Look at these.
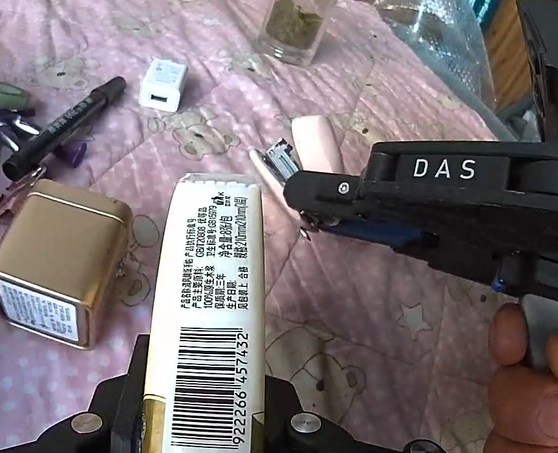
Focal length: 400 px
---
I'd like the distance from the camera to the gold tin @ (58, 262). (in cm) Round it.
About 13 centimeters.
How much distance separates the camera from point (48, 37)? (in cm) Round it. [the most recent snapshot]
About 29 centimeters.
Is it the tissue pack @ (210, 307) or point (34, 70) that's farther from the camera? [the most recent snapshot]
Point (34, 70).
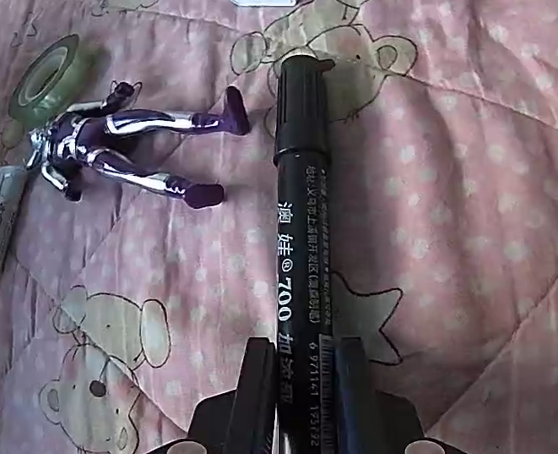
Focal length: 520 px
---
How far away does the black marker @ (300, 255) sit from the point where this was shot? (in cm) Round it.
About 13 centimeters.
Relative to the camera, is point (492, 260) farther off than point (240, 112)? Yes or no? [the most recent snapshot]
No.
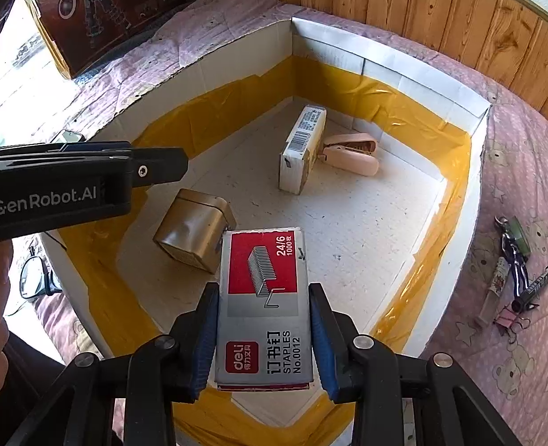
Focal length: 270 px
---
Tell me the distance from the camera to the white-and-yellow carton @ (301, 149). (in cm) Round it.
About 22 centimeters.
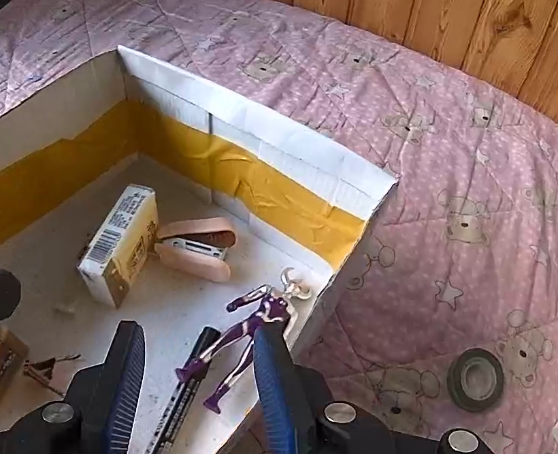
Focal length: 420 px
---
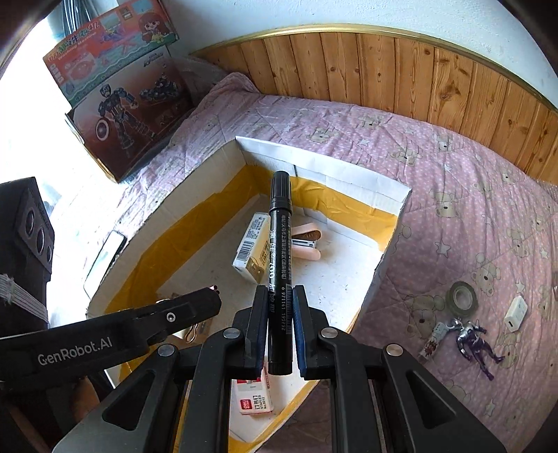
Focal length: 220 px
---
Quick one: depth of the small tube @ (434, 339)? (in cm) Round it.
About 18 centimeters.
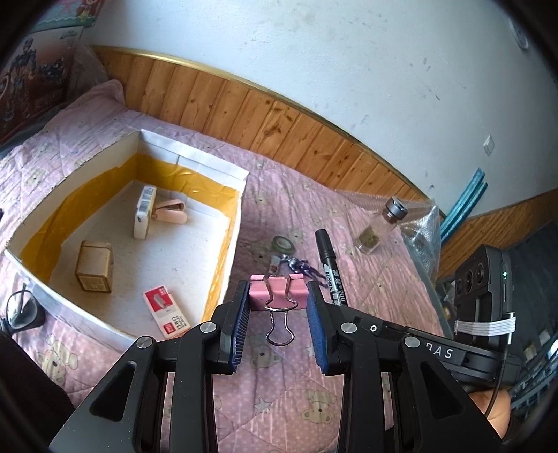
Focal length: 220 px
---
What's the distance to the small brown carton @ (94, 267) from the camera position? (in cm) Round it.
About 18 centimeters.
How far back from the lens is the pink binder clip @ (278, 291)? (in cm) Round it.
About 12 centimeters.
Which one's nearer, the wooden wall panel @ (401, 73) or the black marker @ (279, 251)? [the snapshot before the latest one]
The black marker.
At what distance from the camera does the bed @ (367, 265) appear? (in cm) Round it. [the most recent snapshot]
About 56 centimeters.
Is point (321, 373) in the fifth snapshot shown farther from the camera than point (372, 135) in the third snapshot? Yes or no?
No.
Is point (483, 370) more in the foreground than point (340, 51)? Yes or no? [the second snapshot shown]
Yes.
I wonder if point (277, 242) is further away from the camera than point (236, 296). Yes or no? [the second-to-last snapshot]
No.
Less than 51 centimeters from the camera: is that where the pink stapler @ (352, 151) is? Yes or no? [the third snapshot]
Yes.
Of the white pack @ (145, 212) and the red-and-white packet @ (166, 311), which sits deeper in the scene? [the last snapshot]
The white pack.
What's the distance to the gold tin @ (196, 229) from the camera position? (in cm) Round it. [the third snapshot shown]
About 20 centimeters.
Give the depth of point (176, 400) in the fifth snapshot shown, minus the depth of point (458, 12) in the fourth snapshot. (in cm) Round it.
-42 centimeters.
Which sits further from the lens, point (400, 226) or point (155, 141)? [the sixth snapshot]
Point (400, 226).
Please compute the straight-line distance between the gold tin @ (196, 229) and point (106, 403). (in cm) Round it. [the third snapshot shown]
About 15 centimeters.
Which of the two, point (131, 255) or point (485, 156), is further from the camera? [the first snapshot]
Point (131, 255).
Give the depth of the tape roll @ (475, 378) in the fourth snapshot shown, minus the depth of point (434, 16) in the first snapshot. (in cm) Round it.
-46 centimeters.
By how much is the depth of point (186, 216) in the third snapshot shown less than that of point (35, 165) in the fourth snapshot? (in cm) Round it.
5 centimeters.
